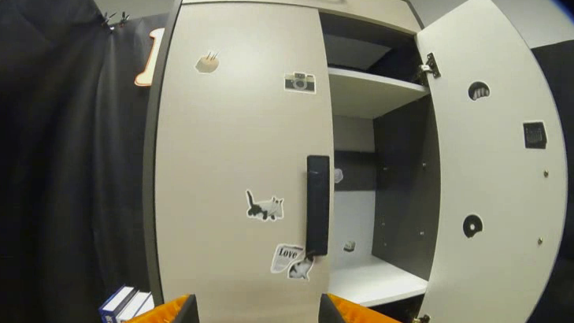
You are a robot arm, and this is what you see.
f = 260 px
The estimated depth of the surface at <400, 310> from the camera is 43 centimetres.
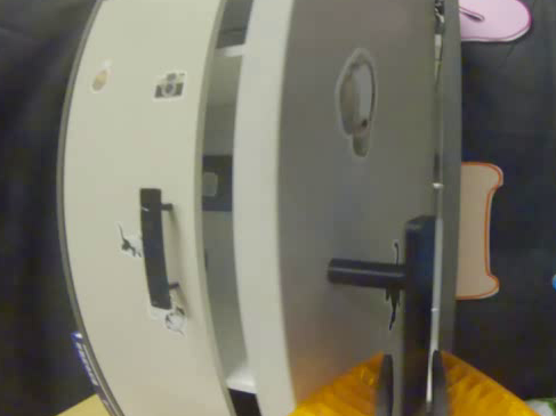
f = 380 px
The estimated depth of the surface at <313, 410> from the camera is 10 centimetres.
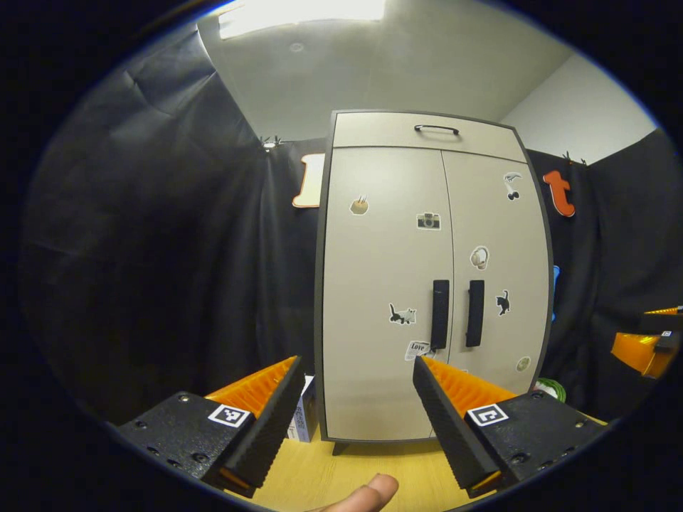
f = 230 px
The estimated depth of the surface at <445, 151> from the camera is 42 centimetres.
